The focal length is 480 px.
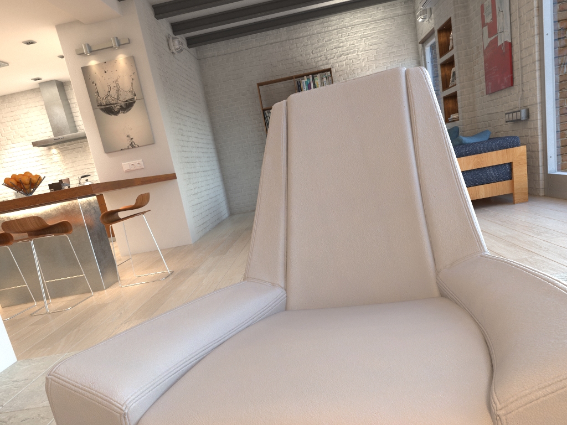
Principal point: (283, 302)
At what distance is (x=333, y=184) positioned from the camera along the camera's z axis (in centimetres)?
134

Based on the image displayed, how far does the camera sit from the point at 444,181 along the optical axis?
1225 millimetres

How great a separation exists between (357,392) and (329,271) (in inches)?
23.6

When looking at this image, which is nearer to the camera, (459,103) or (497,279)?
(497,279)

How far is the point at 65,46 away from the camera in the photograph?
5.75 m

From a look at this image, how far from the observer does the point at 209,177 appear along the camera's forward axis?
8117 millimetres

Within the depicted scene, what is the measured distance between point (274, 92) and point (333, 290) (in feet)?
27.7

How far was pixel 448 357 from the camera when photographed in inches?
33.7

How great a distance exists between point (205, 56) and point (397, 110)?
28.3ft

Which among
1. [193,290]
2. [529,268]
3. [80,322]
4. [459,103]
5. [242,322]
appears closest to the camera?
[529,268]

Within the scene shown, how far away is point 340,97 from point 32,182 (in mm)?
3743

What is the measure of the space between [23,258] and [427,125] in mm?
4124

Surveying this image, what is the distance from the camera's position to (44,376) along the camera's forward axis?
247 cm

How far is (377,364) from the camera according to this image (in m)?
0.88

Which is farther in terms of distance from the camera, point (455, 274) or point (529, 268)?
point (455, 274)

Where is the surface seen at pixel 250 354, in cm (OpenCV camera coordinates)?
(-7, 11, 106)

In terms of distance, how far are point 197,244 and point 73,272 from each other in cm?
202

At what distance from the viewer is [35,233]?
13.5 ft

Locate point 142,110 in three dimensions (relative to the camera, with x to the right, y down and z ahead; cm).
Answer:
(-172, -234, 589)

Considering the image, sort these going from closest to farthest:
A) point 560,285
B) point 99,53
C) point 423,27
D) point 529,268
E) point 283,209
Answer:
point 560,285
point 529,268
point 283,209
point 99,53
point 423,27

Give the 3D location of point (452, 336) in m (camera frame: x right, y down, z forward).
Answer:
(0.33, 0.07, 0.94)

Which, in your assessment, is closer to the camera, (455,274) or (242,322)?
(455,274)

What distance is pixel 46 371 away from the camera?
2.55 m
